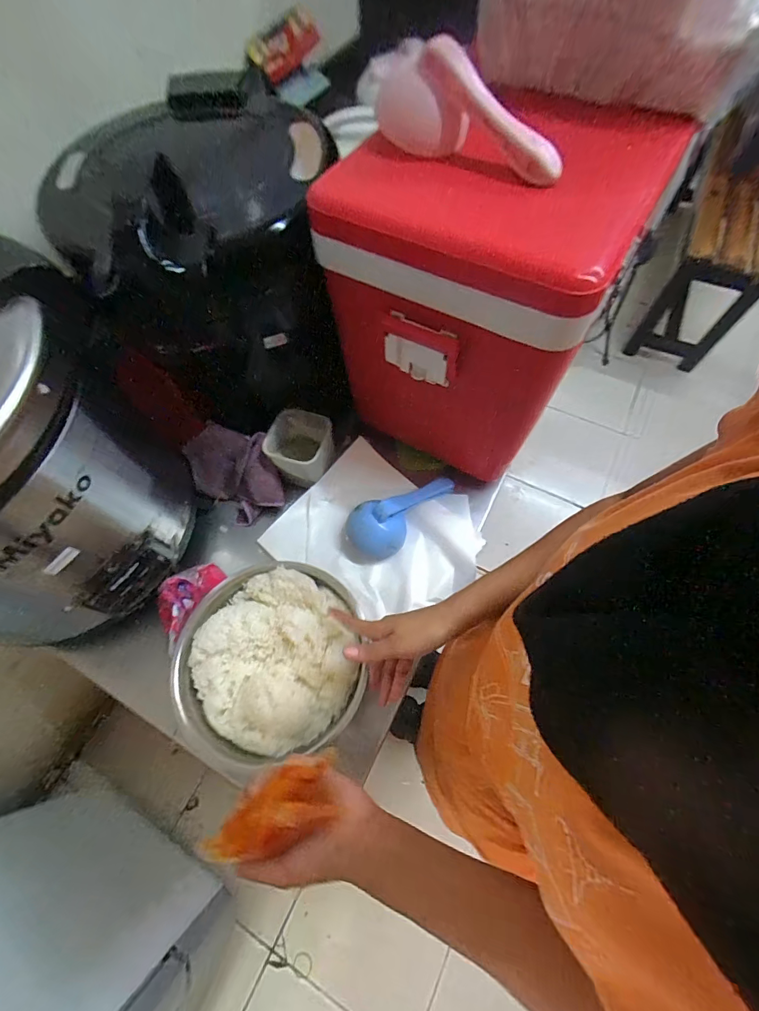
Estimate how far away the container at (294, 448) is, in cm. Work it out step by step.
Opposite edges: (299, 409), (299, 486)
Actual size ~ 12.7 cm
Size in pixels = 486 - 409 = 77 px
Focal length ~ 390 px
Depth = focal length * actual size / size in pixels = 390 * 12.7 / 77 = 64.3 cm
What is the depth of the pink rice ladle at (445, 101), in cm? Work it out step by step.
Opposite edges: (406, 40), (543, 187)
Actual size ~ 19.5 cm
Size in pixels = sqrt((543 - 406)**2 + (187 - 40)**2) = 201 px
Depth = focal length * actual size / size in pixels = 390 * 19.5 / 201 = 37.8 cm
